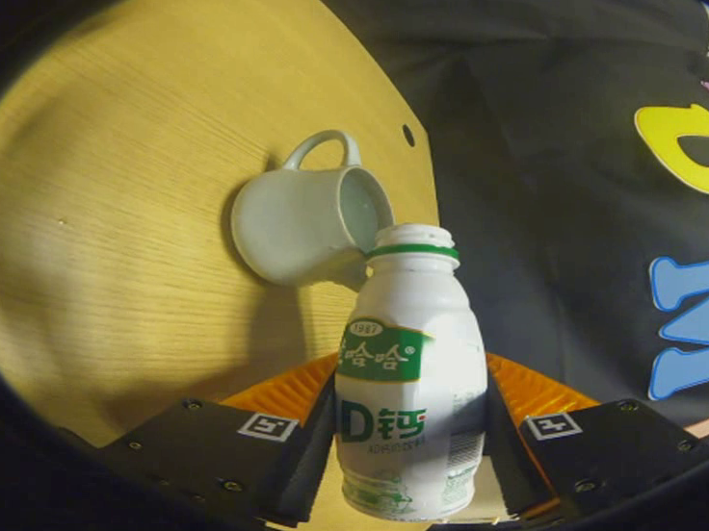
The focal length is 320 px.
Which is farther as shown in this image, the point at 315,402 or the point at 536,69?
the point at 536,69

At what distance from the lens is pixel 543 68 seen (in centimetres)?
55.0

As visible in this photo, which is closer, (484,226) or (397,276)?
(397,276)

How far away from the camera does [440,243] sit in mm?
123

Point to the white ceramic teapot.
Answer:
(308, 224)

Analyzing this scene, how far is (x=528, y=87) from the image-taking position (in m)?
0.587

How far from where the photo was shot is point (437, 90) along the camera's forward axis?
694 mm

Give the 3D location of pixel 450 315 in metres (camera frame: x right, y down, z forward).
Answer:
(0.034, 0.020, 0.108)

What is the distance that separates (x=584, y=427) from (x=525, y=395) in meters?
0.030

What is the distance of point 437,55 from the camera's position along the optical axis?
2.183ft

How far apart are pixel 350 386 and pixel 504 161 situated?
0.740 meters

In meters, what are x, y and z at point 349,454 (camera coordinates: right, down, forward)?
(-0.004, 0.081, 0.100)

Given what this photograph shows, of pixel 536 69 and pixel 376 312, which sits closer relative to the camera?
pixel 376 312

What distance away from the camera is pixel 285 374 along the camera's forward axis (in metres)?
0.119

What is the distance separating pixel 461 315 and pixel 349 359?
4.5cm

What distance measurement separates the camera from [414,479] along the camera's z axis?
0.282 ft

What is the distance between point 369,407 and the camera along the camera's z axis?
0.322 ft

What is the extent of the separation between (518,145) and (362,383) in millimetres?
758
